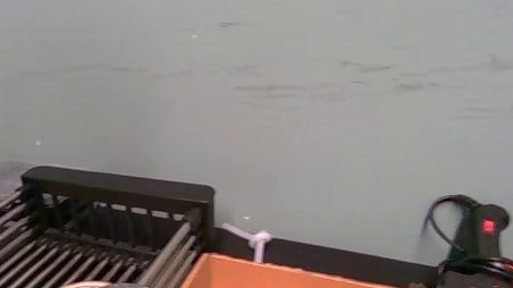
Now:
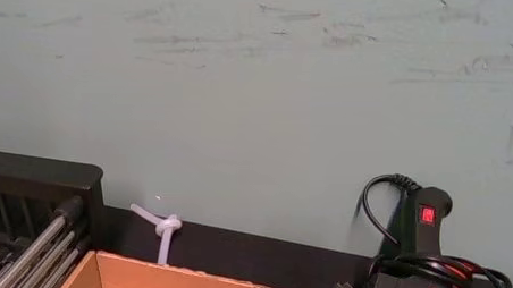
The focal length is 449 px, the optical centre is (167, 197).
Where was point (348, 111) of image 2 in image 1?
[416, 142]
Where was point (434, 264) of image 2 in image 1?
[496, 264]
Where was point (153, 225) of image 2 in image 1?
[245, 239]
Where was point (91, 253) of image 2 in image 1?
[205, 255]
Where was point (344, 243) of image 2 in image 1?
[413, 255]
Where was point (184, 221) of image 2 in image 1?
[272, 237]
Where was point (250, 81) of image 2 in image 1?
[332, 119]
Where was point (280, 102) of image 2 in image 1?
[357, 136]
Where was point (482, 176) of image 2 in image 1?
out of view
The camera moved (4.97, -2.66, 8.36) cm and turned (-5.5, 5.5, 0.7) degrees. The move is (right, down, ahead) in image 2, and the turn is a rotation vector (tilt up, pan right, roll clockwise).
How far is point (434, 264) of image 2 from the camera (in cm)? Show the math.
Match in image 1: (496, 264)
Lens distortion: small
Corrected for the turn = (496, 264) rotated by (5.5, -5.5, -0.7) degrees = (432, 214)
Parallax in y = 214 - 264 = -50 px
Pixels from centre = 214 - 197 = 17 px
Depth = (focal length · move down - pixels from centre · move ahead) / parallax = (449 · (-2.66) - 17 · 8.36) / (-50) = (-1194.34 - 142.12) / (-50) = -1336.46 / (-50) = 26.7 cm
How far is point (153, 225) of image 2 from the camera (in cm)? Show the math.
Match in image 1: (245, 239)
Lens distortion: small
Corrected for the turn = (245, 239) rotated by (5.5, -5.5, -0.7) degrees = (201, 195)
Parallax in x = 201 - 153 = 48 px
Pixels from centre = 201 - 167 = 34 px
Depth = (focal length · move right - pixels from centre · move ahead) / parallax = (449 · 4.97 - 34 · 8.36) / 48 = (2231.53 - 284.24) / 48 = 1947.29 / 48 = 40.6 cm
